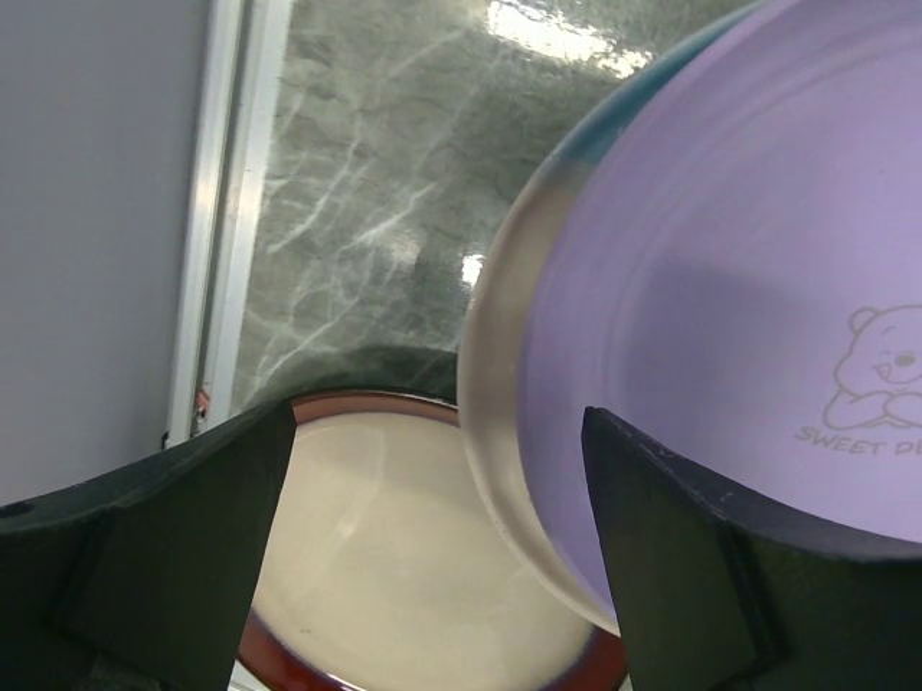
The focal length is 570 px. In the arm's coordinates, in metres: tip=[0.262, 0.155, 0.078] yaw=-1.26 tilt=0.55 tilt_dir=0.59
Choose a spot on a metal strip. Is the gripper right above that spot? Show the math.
Metal strip: pixel (219, 78)
Where the gripper would land: (442, 404)
Offset right in the image ≈ -0.098 m
Offset up in the image ≈ 0.089 m
Image right, in the arm's axes = (cos(yaw), sin(yaw)) = (cos(-1.26), sin(-1.26)) = (0.306, -0.952)
Image up, in the arm's axes = (-sin(yaw), cos(yaw)) = (0.952, 0.306)
Move = offset right × image right + offset up × image up = -0.098 × (0.306, -0.952) + 0.089 × (0.952, 0.306) = (0.055, 0.121) m
New position = tip + move = (0.262, 0.155) + (0.055, 0.121) = (0.317, 0.276) m
Length of the move = √(0.055² + 0.121²) = 0.133 m
Lined up (within 0.02 m)? 0.133 ≥ 0.02, so no
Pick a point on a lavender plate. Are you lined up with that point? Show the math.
Lavender plate: pixel (728, 295)
Where the gripper would land: (442, 404)
Offset right in the image ≈ 0.073 m
Offset up in the image ≈ 0.032 m
Image right, in the arm's axes = (cos(yaw), sin(yaw)) = (cos(-1.26), sin(-1.26)) = (0.306, -0.952)
Image up, in the arm's axes = (-sin(yaw), cos(yaw)) = (0.952, 0.306)
Move = offset right × image right + offset up × image up = 0.073 × (0.306, -0.952) + 0.032 × (0.952, 0.306) = (0.053, -0.060) m
New position = tip + move = (0.262, 0.155) + (0.053, -0.060) = (0.315, 0.095) m
Length of the move = √(0.053² + (-0.060)²) = 0.080 m
Lined up (within 0.02 m)? 0.080 ≥ 0.02, so no
